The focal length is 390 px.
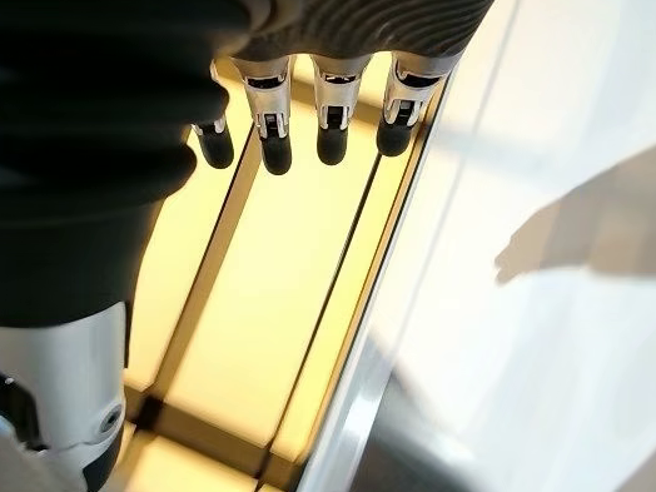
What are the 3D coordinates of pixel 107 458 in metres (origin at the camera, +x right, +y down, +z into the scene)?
(-0.053, 0.052, 0.088)

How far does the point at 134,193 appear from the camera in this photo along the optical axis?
0.201 feet

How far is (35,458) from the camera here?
0.07 meters

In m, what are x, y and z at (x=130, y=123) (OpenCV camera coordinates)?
(-0.030, -0.019, 0.058)

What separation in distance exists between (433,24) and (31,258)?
9.6 cm

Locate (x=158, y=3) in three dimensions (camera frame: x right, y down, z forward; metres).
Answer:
(-0.027, -0.038, 0.061)

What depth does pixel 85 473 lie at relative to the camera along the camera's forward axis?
3.33 inches

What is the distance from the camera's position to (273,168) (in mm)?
206

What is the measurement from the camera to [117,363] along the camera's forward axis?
0.07m

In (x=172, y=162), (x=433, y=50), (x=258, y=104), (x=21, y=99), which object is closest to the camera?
(x=21, y=99)

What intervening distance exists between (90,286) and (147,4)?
0.04m

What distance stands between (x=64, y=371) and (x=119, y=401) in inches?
0.86

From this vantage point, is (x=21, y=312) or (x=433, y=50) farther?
(x=433, y=50)

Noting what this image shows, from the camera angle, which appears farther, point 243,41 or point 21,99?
point 243,41

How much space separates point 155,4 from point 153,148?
2.2 centimetres

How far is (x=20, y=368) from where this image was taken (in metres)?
0.06

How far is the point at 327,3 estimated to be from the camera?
0.09 m

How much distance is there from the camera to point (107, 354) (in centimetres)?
6.9

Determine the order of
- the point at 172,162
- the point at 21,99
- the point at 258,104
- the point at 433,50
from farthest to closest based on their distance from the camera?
the point at 258,104
the point at 433,50
the point at 172,162
the point at 21,99

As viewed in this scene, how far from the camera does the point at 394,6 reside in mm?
90

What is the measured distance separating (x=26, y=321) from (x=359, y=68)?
119mm

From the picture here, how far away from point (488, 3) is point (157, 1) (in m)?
0.08

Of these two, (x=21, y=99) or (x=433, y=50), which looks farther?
(x=433, y=50)
